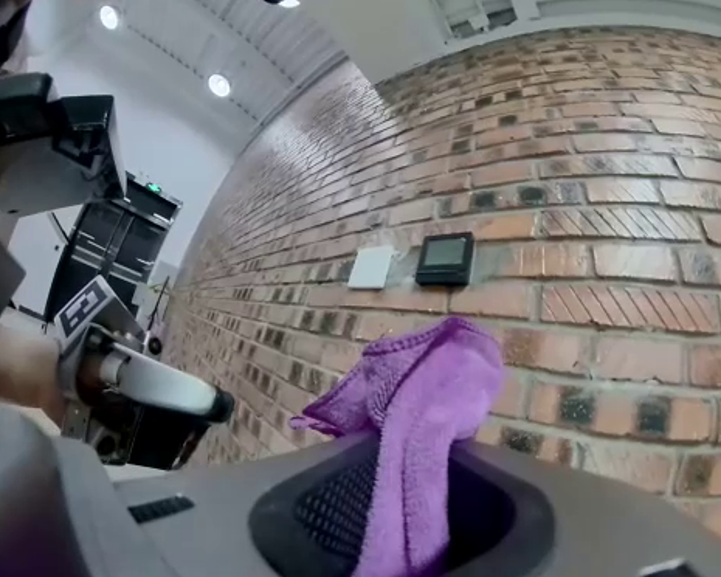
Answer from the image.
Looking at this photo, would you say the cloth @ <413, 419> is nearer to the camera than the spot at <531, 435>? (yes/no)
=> yes
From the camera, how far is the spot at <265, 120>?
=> The depth is 433.9 cm.
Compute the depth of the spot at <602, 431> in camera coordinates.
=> I'd say 13.5 cm.
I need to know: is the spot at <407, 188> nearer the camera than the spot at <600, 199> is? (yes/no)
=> no
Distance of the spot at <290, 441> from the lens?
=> It's roughly 44.8 cm from the lens.
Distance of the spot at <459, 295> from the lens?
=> Its depth is about 32.1 cm.
